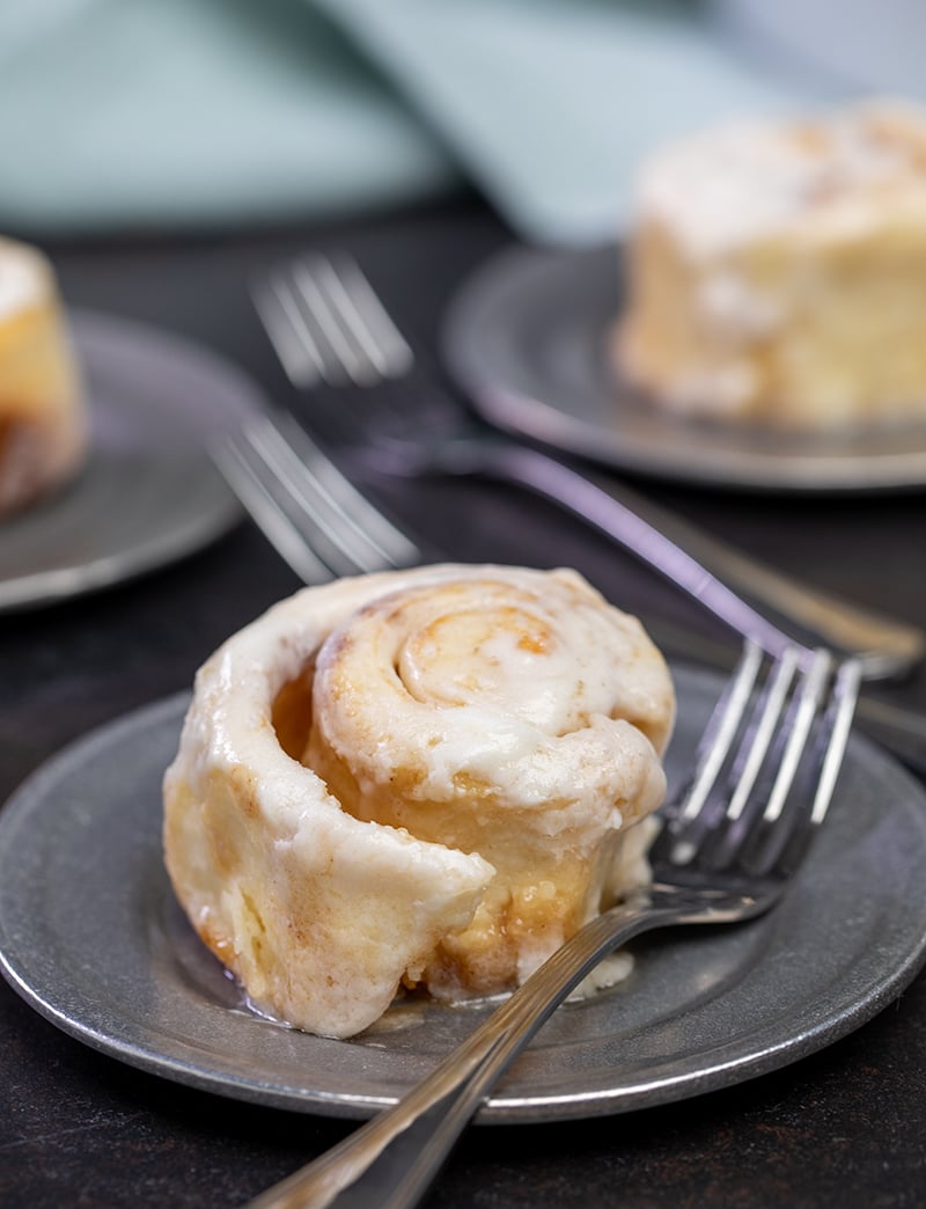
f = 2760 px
Query: Give your best guess for how wide the cinnamon swirl at 414,786 is.
a. 3 cm
b. 2 cm
c. 5 cm
d. 8 cm
Result: d
Query: Can you tell how far the cinnamon swirl at 414,786 is from the camera?
a. 159 cm
b. 102 cm
c. 42 cm
d. 65 cm
Result: c
